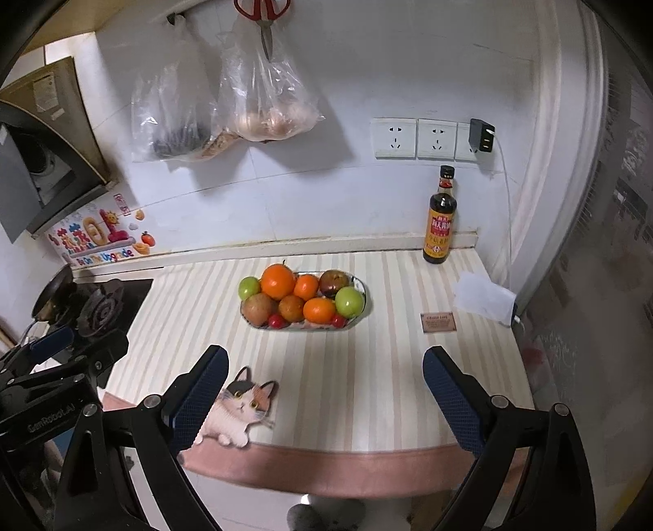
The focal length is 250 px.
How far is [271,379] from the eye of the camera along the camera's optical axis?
445 mm

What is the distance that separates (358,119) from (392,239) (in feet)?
1.029

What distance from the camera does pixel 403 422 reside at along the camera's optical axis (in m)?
0.359

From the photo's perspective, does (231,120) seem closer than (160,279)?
Yes

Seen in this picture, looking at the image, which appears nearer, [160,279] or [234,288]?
[234,288]

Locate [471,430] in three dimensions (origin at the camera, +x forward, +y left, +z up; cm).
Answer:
(6.4, -5.0, -5.2)

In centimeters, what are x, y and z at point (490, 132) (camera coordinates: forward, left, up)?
(34.5, -31.3, 27.4)

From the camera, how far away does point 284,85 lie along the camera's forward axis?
305 mm

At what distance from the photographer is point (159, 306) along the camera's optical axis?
2.013ft

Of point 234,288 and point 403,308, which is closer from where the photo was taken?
point 403,308

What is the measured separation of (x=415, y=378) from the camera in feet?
1.348

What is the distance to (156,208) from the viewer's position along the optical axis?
1.927ft

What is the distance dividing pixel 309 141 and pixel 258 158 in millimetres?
118

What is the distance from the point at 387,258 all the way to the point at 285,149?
35.9cm

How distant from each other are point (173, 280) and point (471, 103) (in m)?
0.906

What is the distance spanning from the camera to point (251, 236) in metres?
0.660

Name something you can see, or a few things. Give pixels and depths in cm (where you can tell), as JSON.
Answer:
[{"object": "dark sauce bottle", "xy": [440, 219], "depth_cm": 50.1}, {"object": "white cloth", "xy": [482, 298], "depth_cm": 48.0}, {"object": "oval glass dish", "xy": [362, 291]}]

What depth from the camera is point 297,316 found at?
0.494m
